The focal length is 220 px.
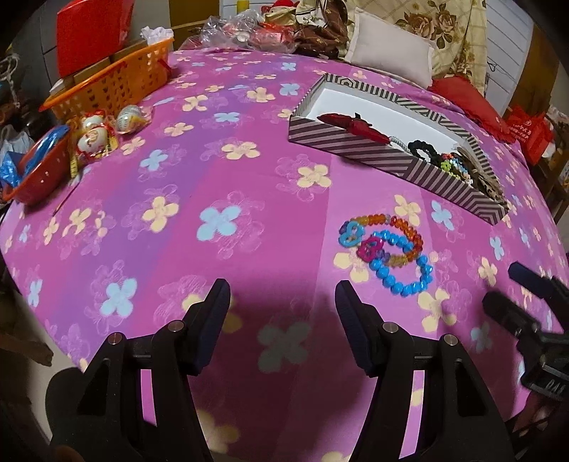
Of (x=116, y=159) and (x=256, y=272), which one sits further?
(x=116, y=159)

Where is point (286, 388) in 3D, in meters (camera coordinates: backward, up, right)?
(-0.118, -0.102, 0.003)

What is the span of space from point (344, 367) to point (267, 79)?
0.49m

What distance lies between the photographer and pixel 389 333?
2.77 inches

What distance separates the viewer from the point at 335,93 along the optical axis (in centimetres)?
35.0

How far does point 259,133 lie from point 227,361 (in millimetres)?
252

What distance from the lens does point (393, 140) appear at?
0.805 ft

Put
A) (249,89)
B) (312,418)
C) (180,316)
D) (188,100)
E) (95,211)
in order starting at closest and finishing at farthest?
1. (312,418)
2. (180,316)
3. (95,211)
4. (188,100)
5. (249,89)

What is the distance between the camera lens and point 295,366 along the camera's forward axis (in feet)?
0.41

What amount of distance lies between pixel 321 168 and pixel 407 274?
141 millimetres

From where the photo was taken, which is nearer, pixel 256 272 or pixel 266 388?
pixel 266 388

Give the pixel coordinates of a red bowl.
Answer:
(36, 171)

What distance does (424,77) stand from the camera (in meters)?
0.61

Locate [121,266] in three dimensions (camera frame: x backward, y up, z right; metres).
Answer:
(-0.153, -0.029, -0.141)

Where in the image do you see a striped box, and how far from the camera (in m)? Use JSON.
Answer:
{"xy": [388, 158], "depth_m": 0.217}

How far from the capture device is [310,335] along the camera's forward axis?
13.9 cm

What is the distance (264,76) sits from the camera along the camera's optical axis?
0.39m

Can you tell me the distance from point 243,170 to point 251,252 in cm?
9.5

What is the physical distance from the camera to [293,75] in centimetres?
40.7

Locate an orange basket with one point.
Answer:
(117,85)
